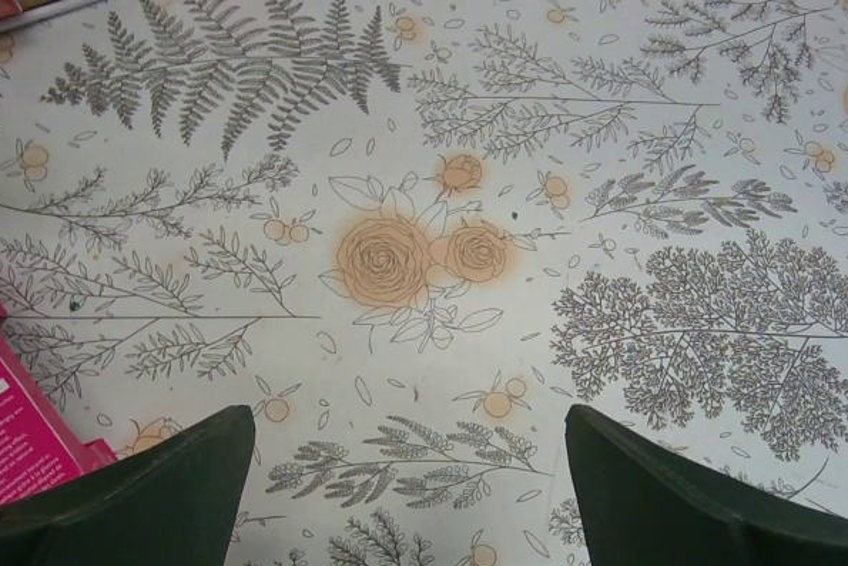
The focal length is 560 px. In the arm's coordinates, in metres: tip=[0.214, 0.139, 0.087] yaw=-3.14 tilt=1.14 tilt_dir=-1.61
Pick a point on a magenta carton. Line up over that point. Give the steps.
Magenta carton: at (17, 449)
Going straight down, the gripper lands at: (392, 447)
Gap right in the picture ≈ -0.119 m
Gap up in the picture ≈ -0.007 m
Picture right, in the arm's axes = (cos(yaw), sin(yaw)) = (cos(-3.14), sin(-3.14)) = (-1.000, -0.002)
Picture up, in the arm's axes = (-sin(yaw), cos(yaw)) = (0.002, -1.000)
Move = gap right × picture right + gap up × picture up = -0.119 × (-1.000, -0.002) + (-0.007) × (0.002, -1.000) = (0.119, 0.007) m
Goal = tip + move = (0.214, 0.139) + (0.119, 0.007) = (0.333, 0.146) m
Length of the move = √(0.119² + 0.007²) = 0.119 m
Lined up before the move (within 0.02 m)? 0.119 ≥ 0.02, so no
